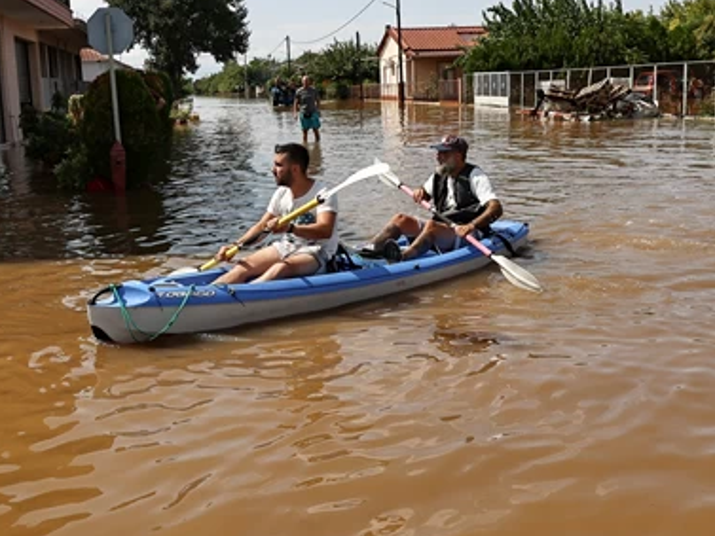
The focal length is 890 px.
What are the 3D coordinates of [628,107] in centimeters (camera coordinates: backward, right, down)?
(-2868, 855, -511)

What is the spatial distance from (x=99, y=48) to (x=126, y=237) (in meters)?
4.32

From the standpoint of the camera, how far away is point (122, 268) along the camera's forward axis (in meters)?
7.82

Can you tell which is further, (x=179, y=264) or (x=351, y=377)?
(x=179, y=264)

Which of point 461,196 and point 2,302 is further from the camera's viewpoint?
point 461,196

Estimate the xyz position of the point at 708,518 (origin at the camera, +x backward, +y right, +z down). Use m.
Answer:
(-3.46, 1.32, 0.94)

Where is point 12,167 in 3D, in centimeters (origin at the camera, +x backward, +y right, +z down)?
(-1628, -647, -188)

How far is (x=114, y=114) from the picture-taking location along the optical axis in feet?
40.3

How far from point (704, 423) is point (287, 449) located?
1966mm

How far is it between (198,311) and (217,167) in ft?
37.1

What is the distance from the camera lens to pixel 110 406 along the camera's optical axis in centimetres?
456

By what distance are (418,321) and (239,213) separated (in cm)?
519

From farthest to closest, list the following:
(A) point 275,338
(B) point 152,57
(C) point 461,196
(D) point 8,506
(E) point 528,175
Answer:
1. (B) point 152,57
2. (E) point 528,175
3. (C) point 461,196
4. (A) point 275,338
5. (D) point 8,506

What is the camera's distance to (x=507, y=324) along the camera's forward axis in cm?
605

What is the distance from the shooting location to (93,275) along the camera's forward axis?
24.6 feet

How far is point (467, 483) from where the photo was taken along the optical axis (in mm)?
3723

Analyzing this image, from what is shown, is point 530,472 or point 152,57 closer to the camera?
point 530,472

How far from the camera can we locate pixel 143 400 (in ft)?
15.3

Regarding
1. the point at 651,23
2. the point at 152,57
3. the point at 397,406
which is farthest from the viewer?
the point at 152,57

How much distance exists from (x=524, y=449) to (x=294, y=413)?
3.77 ft

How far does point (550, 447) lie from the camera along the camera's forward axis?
13.3ft

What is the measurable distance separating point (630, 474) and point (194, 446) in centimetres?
190

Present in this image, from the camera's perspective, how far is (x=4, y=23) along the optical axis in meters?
21.5
